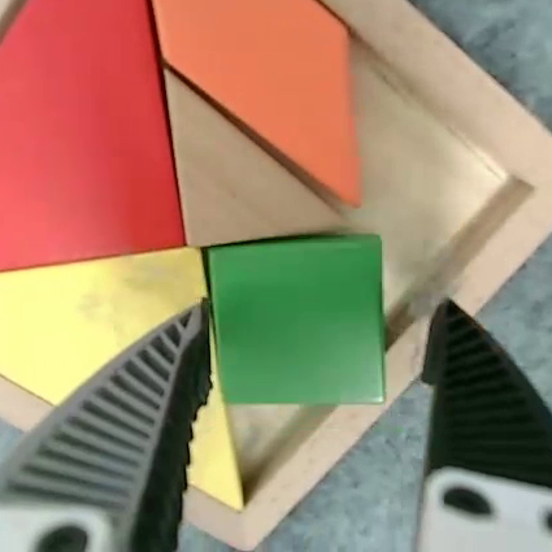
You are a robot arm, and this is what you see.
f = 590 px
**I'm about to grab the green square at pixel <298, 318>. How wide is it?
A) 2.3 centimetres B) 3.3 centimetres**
B

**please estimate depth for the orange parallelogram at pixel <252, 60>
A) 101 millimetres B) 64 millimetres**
A

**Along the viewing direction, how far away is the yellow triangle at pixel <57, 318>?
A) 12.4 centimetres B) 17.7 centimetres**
A

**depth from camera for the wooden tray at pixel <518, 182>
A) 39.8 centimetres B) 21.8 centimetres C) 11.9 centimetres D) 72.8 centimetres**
C

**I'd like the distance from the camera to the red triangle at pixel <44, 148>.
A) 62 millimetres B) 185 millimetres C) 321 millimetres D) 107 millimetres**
D

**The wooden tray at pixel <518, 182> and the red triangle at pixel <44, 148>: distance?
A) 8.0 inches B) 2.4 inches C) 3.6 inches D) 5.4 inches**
C

